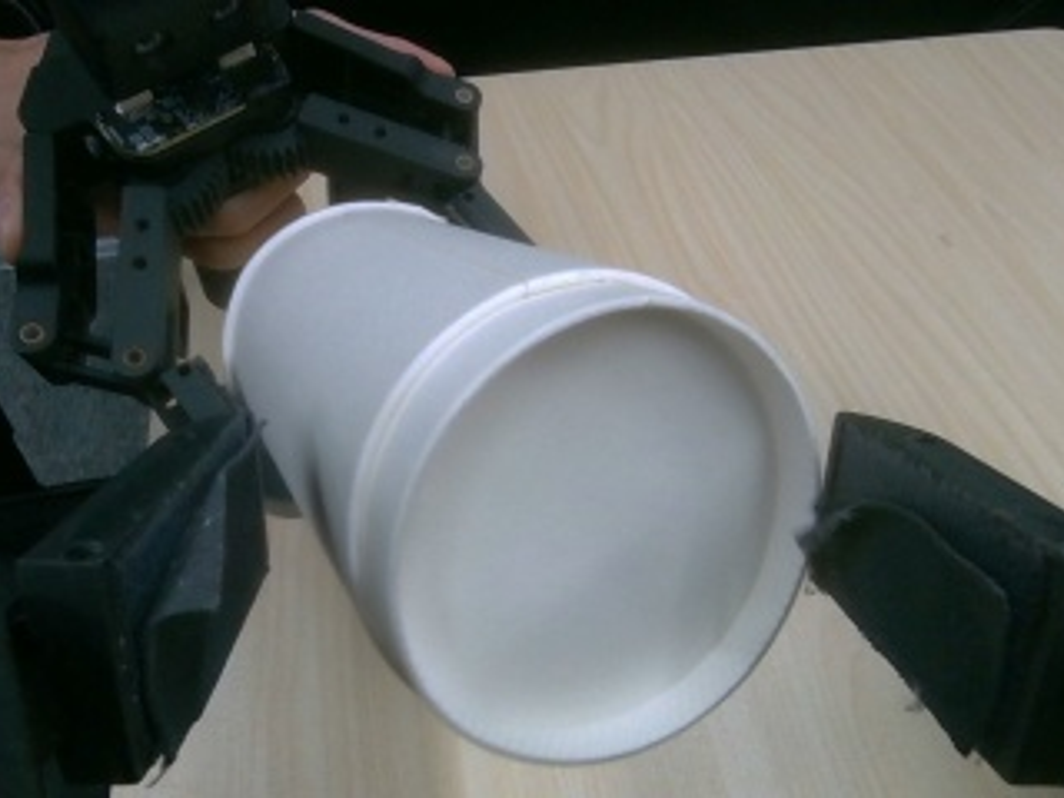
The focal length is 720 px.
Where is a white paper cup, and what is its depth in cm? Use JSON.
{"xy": [540, 440], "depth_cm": 7.8}
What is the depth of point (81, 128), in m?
0.17
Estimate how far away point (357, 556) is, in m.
0.08
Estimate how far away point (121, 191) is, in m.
0.18
